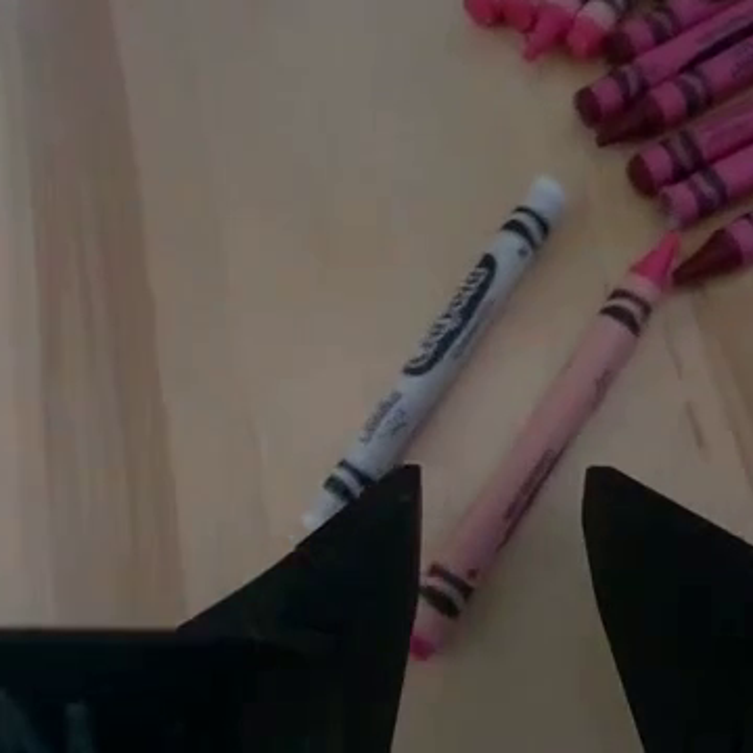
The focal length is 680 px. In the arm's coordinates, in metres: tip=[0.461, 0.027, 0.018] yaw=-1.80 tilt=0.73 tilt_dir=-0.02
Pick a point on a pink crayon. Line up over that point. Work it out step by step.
Pink crayon: pixel (538, 438)
Going straight down, the gripper lands at: (518, 514)
Offset right in the image ≈ 0.004 m
Offset up in the image ≈ 0.013 m
Image right, in the arm's axes = (cos(yaw), sin(yaw)) = (cos(-1.80), sin(-1.80)) = (-0.227, -0.974)
Image up, in the arm's axes = (-sin(yaw), cos(yaw)) = (0.974, -0.227)
Move = offset right * image right + offset up * image up = 0.004 * (-0.227, -0.974) + 0.013 * (0.974, -0.227) = (0.012, -0.007) m
Goal = tip + move = (0.461, 0.027) + (0.012, -0.007) = (0.473, 0.020) m
Distance to move = sqrt(0.012^2 + (-0.007)^2) = 0.014 m
Lined up before moving (within 0.02 m)? 0.014 < 0.02, so yes
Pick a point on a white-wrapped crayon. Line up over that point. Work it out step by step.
White-wrapped crayon: pixel (434, 344)
Going straight down, the gripper lands at: (518, 514)
Offset right in the image ≈ -0.015 m
Offset up in the image ≈ 0.032 m
Image right, in the arm's axes = (cos(yaw), sin(yaw)) = (cos(-1.80), sin(-1.80)) = (-0.227, -0.974)
Image up, in the arm's axes = (-sin(yaw), cos(yaw)) = (0.974, -0.227)
Move = offset right * image right + offset up * image up = -0.015 * (-0.227, -0.974) + 0.032 * (0.974, -0.227) = (0.035, 0.007) m
Goal = tip + move = (0.461, 0.027) + (0.035, 0.007) = (0.496, 0.034) m
Distance to move = sqrt(0.035^2 + 0.007^2) = 0.036 m
Lined up before moving (within 0.02 m)? 0.036 >= 0.02, so no
